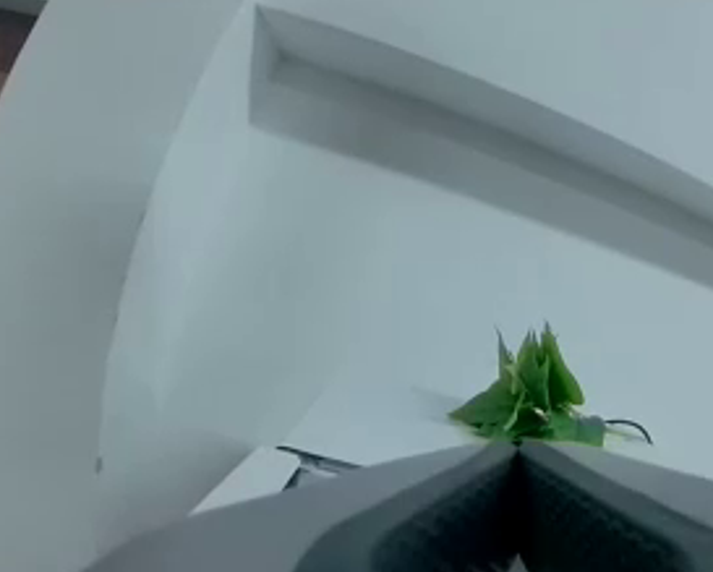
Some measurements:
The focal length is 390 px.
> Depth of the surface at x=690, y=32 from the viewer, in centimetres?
around 48.8 cm
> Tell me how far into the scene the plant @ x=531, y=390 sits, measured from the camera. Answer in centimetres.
around 34.1 cm
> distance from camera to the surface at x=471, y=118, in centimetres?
around 69.7 cm
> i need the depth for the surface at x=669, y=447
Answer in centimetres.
around 66.1 cm
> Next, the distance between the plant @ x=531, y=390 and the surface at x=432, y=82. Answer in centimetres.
around 53.2 cm
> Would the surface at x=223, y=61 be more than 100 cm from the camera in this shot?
no
